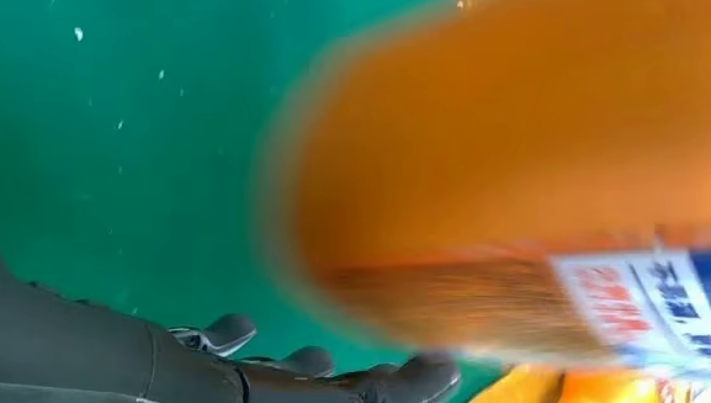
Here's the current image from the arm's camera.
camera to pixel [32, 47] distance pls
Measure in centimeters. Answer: 17
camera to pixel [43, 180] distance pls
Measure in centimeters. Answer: 18
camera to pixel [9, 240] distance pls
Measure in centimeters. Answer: 18
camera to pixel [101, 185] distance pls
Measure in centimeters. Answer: 20
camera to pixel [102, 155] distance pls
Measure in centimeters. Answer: 19
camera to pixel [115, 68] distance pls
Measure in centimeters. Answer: 19
